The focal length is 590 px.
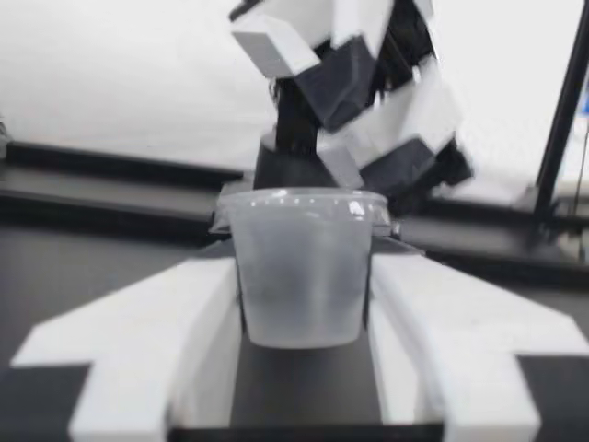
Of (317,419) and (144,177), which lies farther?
(144,177)

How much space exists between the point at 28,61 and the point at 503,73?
0.609m

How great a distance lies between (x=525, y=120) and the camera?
771 millimetres

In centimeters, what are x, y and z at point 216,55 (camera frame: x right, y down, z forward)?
(-12.6, -21.3, 76.9)

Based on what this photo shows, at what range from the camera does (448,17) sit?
2.370 feet

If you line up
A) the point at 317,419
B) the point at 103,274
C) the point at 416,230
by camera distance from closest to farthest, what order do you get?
the point at 317,419, the point at 103,274, the point at 416,230

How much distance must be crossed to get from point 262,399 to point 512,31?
0.572 metres

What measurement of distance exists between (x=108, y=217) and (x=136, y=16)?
0.316 meters

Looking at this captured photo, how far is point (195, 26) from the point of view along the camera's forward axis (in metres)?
0.751

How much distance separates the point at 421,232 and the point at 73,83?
1.607 feet

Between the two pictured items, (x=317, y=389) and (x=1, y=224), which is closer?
(x=317, y=389)

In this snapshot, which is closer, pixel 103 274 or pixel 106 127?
pixel 103 274

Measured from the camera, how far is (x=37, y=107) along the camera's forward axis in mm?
776

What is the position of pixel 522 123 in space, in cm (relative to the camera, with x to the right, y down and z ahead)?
(27.6, -12.4, 77.3)

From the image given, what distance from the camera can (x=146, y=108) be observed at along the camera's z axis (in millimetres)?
793

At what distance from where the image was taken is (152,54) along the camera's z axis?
76.3 centimetres

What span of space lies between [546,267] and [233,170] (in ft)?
1.208

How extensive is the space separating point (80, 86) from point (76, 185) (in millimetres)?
188

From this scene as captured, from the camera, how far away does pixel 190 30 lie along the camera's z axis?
2.470 ft

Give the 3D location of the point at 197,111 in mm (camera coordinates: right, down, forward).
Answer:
(-158, -145, 805)

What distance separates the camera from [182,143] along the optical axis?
818 millimetres

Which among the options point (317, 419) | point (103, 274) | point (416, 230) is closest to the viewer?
point (317, 419)

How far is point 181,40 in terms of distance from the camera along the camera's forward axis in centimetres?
75.8
